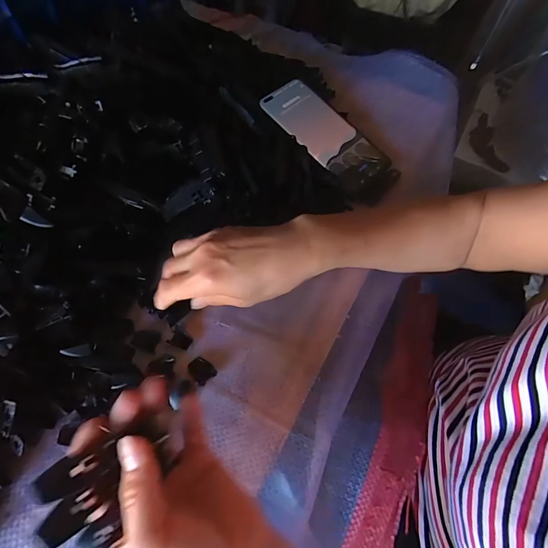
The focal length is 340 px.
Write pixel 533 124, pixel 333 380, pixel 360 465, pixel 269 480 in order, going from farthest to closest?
1. pixel 533 124
2. pixel 360 465
3. pixel 333 380
4. pixel 269 480

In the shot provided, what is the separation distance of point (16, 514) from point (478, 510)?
319 mm

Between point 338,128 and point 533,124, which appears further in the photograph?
point 533,124

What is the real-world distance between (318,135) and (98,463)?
0.374 metres

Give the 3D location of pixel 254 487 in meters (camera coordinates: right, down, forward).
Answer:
(-0.015, 0.162, 0.261)

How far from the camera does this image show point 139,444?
18.5 cm

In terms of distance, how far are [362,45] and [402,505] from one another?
3.819ft

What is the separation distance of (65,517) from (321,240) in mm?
233

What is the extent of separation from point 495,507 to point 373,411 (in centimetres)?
16.2

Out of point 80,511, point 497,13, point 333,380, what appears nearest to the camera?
point 80,511

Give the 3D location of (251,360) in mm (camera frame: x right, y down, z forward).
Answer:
(-20, 77, 305)

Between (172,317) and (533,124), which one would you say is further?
(533,124)

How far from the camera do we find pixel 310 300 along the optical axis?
1.081ft

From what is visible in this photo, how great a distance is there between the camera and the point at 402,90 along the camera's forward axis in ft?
1.560

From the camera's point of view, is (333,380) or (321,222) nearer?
(321,222)

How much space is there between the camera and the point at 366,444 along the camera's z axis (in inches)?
13.32

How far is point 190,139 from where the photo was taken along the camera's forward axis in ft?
1.115

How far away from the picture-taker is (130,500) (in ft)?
0.571

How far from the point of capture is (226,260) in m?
0.254

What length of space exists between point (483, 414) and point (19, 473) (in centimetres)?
34.4

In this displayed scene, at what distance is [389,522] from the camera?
312 mm

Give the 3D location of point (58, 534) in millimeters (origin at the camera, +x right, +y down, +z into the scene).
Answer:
(-114, 138, 179)

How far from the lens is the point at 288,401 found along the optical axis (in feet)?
0.947
